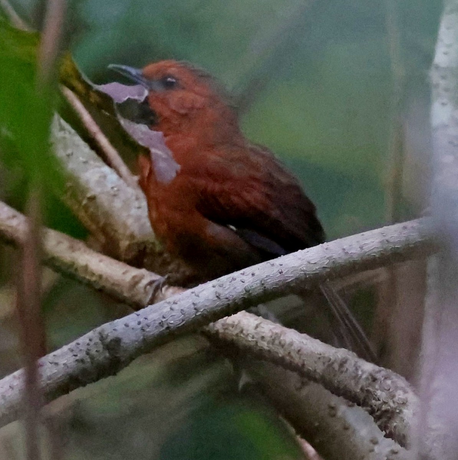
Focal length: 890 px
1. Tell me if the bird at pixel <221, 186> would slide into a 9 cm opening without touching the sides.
yes
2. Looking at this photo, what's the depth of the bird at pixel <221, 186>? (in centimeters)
29
